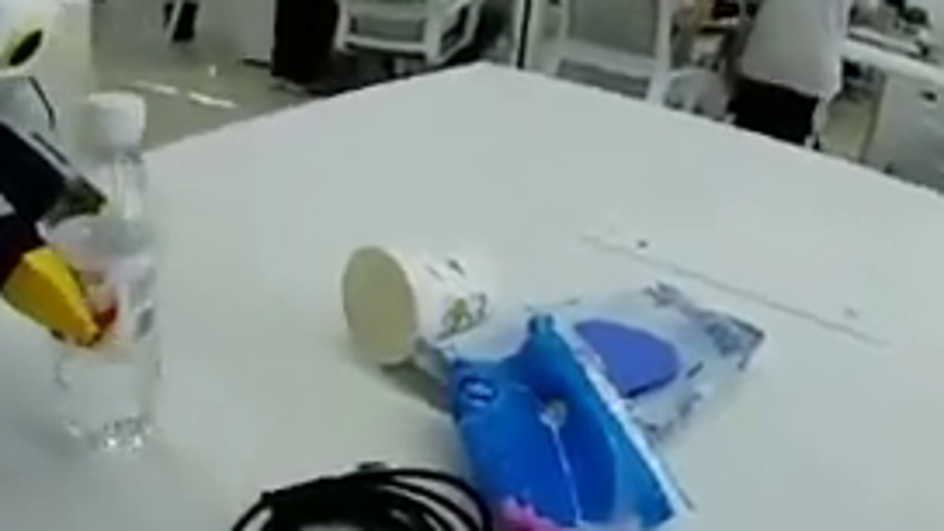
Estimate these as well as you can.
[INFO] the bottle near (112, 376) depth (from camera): 31.6 cm
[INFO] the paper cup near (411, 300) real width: 8.6 cm
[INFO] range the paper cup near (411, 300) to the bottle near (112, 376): 17.1 cm
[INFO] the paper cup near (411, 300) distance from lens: 41.4 cm
